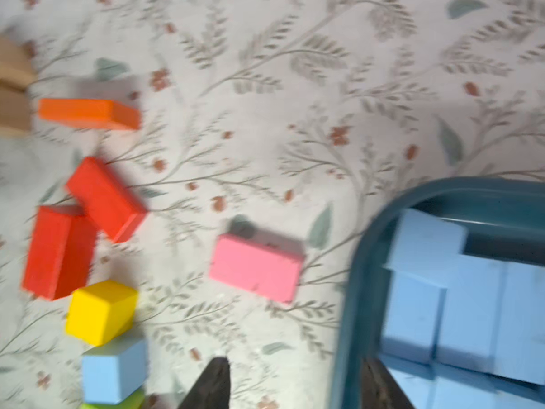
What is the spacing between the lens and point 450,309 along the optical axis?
165mm

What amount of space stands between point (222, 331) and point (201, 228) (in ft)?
0.235

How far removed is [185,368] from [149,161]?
0.149 m

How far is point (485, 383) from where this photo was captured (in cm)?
15.6

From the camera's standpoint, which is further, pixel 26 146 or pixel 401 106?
pixel 26 146

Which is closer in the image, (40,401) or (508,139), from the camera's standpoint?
(508,139)

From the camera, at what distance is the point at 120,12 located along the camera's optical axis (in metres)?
0.249

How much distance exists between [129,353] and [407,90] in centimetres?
25.6

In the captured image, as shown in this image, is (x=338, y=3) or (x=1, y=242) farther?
(x=1, y=242)

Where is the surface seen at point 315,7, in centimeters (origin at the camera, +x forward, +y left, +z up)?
(20.7, -3.1, 12.6)

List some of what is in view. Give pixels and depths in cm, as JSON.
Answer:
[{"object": "blue building blocks", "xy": [513, 315], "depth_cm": 15.7}, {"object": "flowered table", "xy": [334, 80], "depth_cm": 20.3}, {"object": "dark teal tub", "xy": [349, 315], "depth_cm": 13.4}]

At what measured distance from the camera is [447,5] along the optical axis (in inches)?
7.23

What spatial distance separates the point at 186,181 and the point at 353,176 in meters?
0.123

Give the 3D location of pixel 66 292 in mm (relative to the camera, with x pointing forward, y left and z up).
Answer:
(240, 153, -61)

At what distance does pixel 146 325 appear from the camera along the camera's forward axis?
0.242 metres

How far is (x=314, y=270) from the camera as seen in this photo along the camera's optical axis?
206mm

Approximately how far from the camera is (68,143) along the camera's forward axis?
26.2cm

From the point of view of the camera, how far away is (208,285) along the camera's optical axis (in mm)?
228
